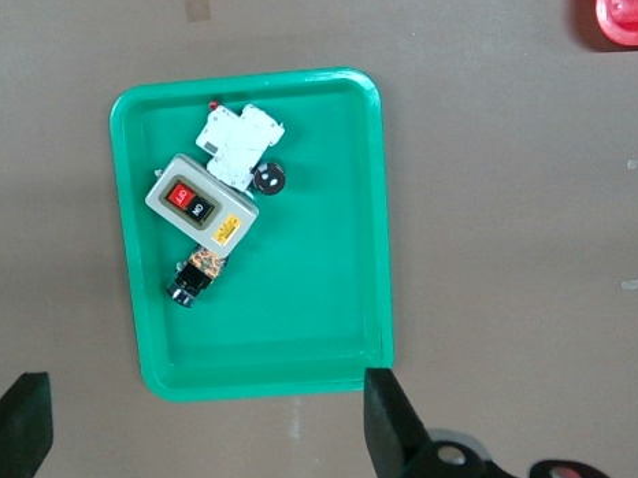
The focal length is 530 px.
State the distance between the gripper fingertips and the small dark component at <269, 180>. Use a full sentence.
The distance from the fingertips to the small dark component at <269, 180> is 34.0 cm.
Along the approach axis only, how far from the fingertips to the green tray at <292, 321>? Use a full sentence.
The gripper's remaining advance to be level with the green tray is 39.7 cm.
